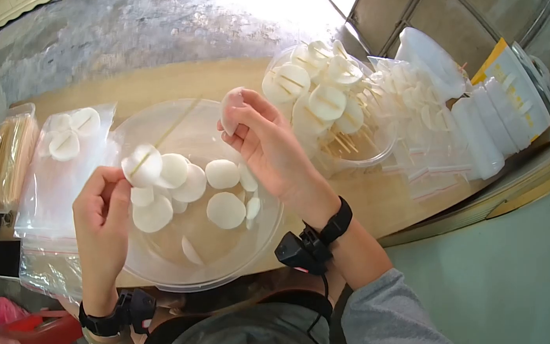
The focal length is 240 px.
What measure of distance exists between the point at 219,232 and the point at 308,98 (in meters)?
0.226

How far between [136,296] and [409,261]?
92.0 centimetres

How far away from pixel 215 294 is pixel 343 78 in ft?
2.952

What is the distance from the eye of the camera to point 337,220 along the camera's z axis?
270 mm

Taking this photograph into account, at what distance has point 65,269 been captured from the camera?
238 mm

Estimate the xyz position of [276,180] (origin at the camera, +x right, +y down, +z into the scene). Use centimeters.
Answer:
(0.2, 0.9, 25.0)

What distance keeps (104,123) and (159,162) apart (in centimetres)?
22.1

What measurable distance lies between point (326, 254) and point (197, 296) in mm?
756

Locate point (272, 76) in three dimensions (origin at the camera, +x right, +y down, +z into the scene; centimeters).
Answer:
(-0.1, -13.0, 31.1)

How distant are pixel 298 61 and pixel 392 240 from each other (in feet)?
2.484

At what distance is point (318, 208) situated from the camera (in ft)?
0.856

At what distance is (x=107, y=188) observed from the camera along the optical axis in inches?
7.41

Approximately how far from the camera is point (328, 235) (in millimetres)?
265

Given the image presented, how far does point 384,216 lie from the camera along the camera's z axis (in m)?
0.421

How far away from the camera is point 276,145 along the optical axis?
0.234 m

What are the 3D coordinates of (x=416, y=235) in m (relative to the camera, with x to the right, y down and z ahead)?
(0.531, 0.233, 0.763)

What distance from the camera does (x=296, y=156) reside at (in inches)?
9.41

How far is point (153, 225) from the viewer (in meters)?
0.310
